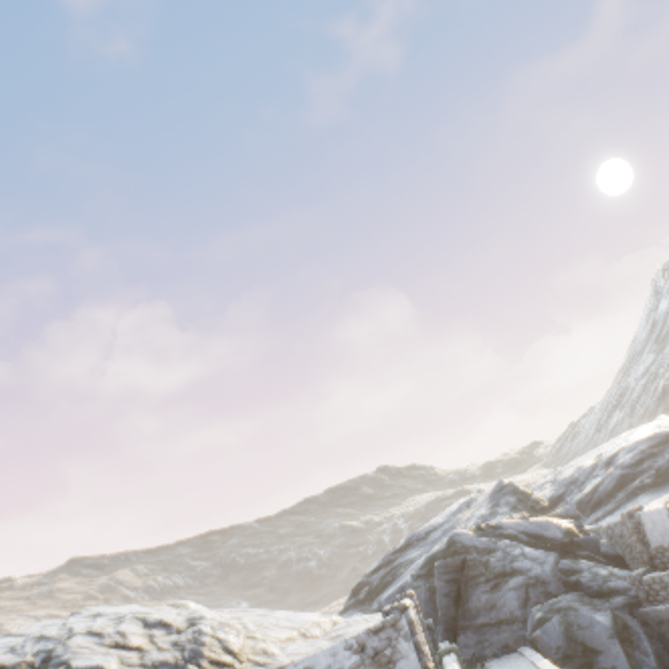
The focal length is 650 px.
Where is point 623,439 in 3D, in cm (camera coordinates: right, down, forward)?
(1743, 654, 3614)

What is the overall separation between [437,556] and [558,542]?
16.9 ft

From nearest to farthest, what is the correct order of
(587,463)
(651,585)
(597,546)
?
1. (651,585)
2. (597,546)
3. (587,463)

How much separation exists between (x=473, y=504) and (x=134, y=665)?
1939 cm

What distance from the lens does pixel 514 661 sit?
19.6 metres

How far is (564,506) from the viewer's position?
31.7 m

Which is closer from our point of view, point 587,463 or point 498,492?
point 498,492

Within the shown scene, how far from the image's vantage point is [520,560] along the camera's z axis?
22929mm

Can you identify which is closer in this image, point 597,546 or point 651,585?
point 651,585

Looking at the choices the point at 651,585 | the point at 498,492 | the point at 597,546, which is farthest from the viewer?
the point at 498,492

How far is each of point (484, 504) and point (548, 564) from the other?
9256 mm

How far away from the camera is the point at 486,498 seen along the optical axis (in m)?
32.5

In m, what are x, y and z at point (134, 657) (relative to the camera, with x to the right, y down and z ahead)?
(-5.93, 10.05, 20.02)

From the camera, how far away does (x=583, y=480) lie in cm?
3392

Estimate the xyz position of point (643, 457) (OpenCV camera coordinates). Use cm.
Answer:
(1648, 674, 3173)

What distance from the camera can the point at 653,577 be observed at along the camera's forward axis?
19.8 m

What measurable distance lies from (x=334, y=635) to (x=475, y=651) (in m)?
5.27

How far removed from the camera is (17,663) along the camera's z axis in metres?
20.4

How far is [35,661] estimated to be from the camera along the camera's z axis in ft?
67.2

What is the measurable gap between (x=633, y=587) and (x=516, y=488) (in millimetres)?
12176

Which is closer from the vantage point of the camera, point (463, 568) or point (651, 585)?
point (651, 585)

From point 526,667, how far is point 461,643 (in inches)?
217

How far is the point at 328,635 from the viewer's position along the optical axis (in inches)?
919
